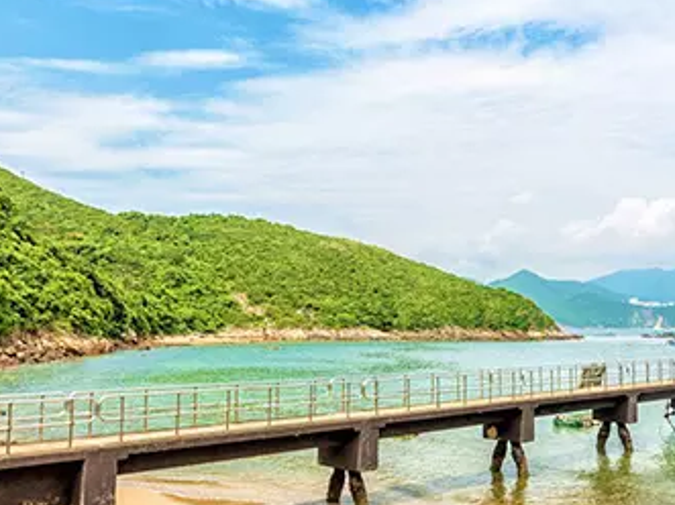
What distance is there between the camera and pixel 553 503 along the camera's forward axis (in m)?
23.1

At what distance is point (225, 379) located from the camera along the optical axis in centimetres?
6222

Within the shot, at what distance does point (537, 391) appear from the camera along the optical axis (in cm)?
2882

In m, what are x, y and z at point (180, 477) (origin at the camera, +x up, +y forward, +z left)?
(-7.34, 27.73, 4.90)

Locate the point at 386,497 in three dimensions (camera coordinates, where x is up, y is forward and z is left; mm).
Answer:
(-6928, 23416, -1492)

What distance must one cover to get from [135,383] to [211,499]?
34.9m

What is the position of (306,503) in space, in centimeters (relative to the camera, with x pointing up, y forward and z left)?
(-675, 2247, 69)

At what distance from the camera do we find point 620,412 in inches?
1263

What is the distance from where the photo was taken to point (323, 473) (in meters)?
27.7

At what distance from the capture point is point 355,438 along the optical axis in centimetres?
2112

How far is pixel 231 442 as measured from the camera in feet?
62.0

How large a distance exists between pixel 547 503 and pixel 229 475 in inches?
405

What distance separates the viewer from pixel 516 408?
2633 centimetres

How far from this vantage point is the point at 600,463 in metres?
30.2
